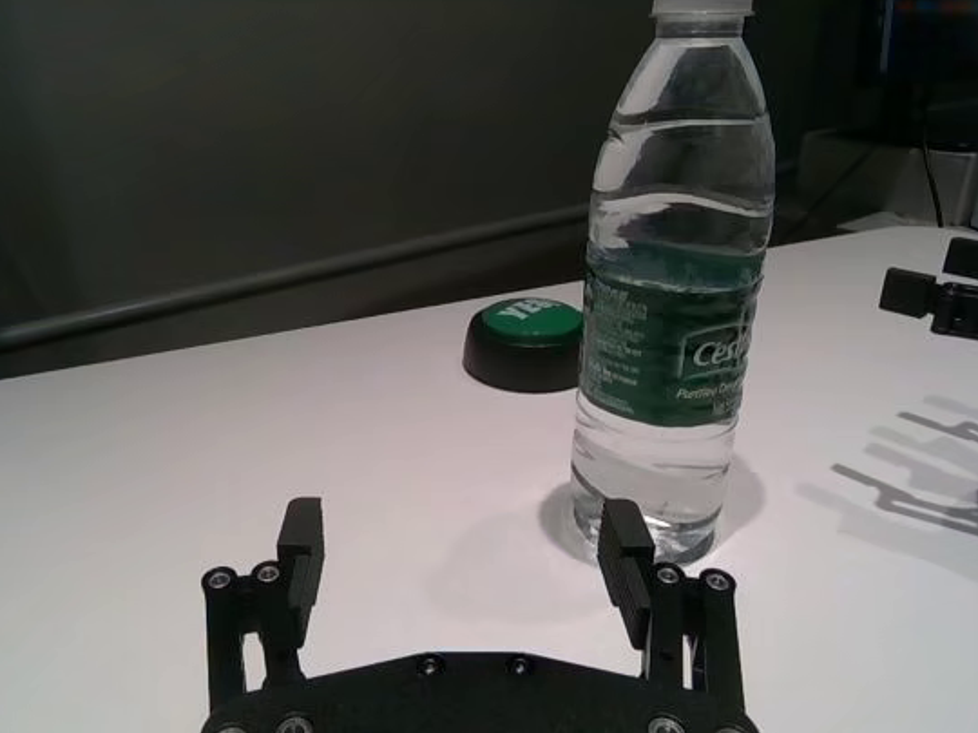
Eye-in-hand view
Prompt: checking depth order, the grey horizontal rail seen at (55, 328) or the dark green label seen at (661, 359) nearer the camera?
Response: dark green label

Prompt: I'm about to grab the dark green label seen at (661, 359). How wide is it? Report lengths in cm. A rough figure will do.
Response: 6

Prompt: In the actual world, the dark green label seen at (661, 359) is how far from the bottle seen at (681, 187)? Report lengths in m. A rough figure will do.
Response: 0.06

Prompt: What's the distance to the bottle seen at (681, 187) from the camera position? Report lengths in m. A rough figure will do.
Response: 0.24

